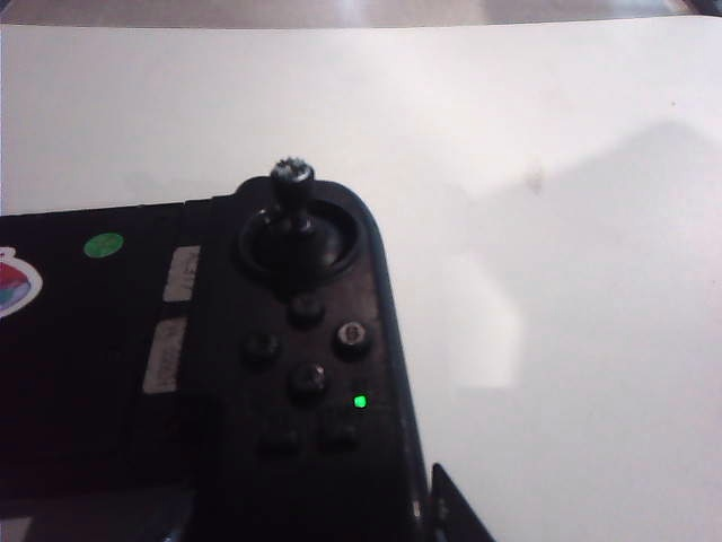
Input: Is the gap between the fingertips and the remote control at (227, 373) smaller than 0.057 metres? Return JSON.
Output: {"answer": true}
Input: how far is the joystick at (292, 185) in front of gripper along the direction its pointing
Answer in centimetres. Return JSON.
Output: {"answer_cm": 3.7}
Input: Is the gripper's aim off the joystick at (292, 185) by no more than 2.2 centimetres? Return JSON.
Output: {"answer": false}
